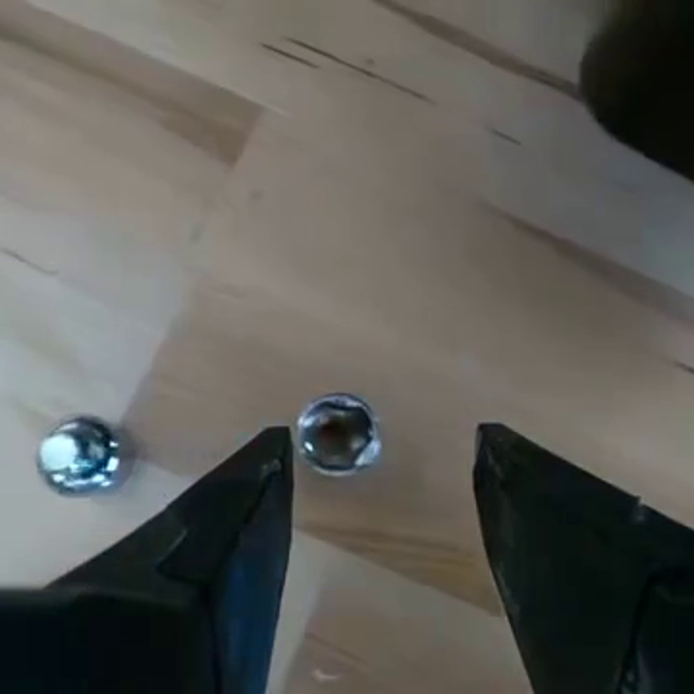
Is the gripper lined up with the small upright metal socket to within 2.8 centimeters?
yes
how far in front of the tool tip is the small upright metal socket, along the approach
~2.4 centimeters
